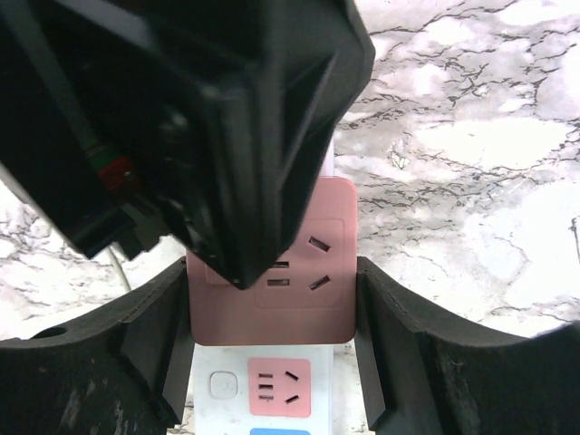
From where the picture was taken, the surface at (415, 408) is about 2.7in away.
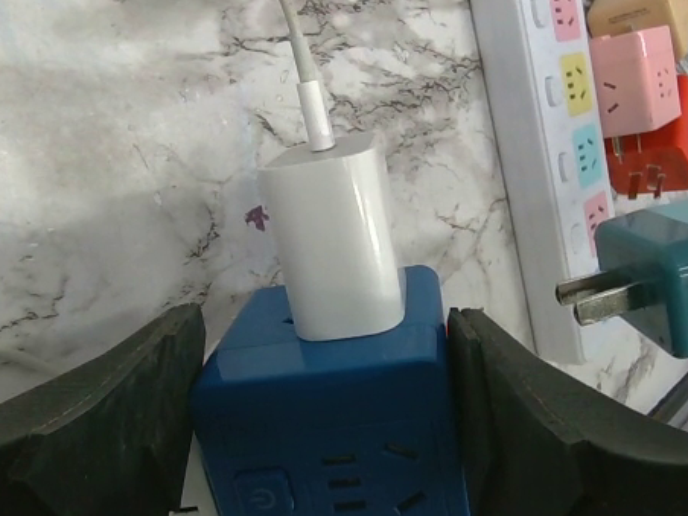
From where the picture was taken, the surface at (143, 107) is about 7.4in away.
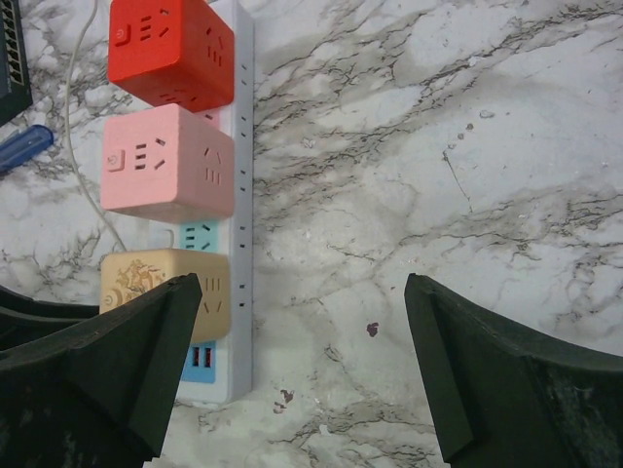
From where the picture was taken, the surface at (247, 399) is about 11.0in away.
